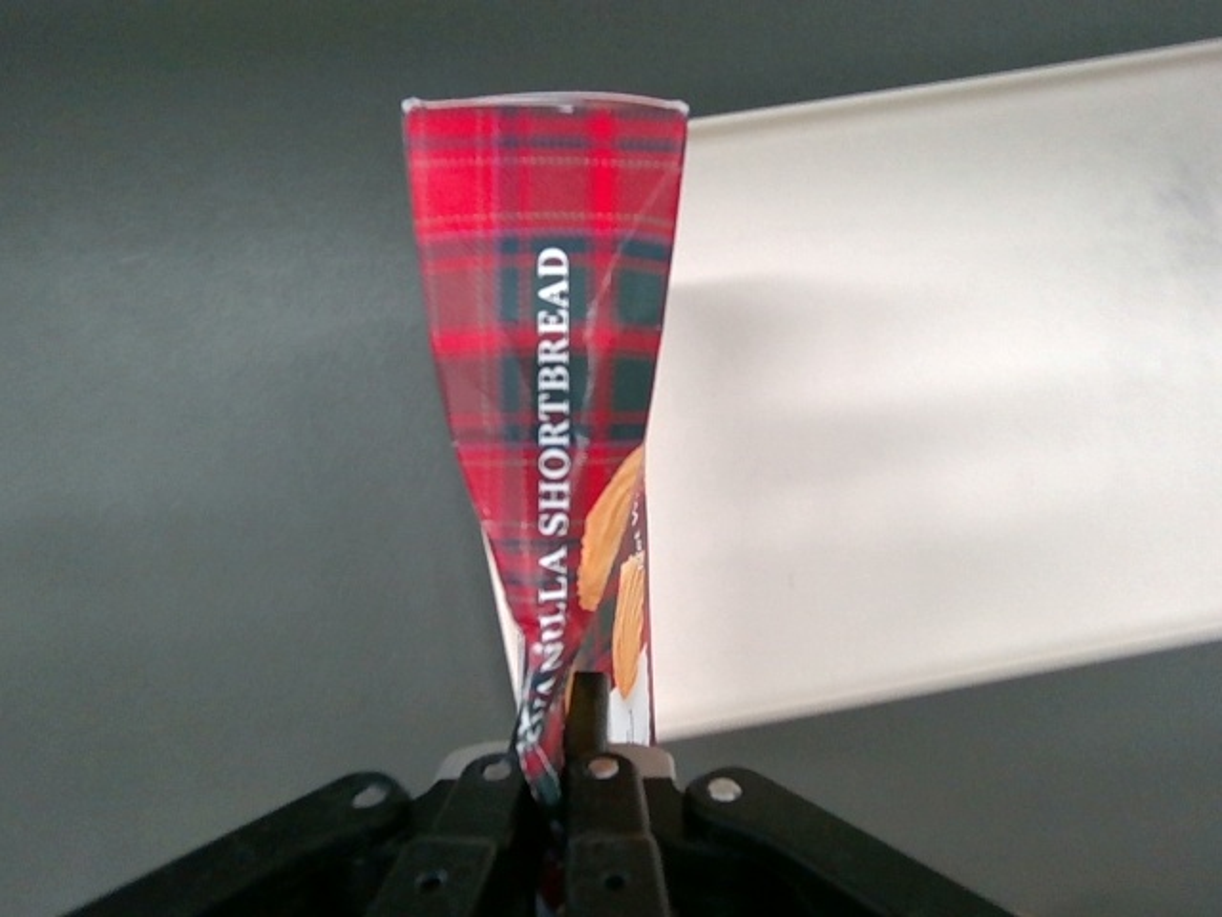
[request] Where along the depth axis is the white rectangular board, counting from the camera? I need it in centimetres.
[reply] Maybe 33.3 centimetres.
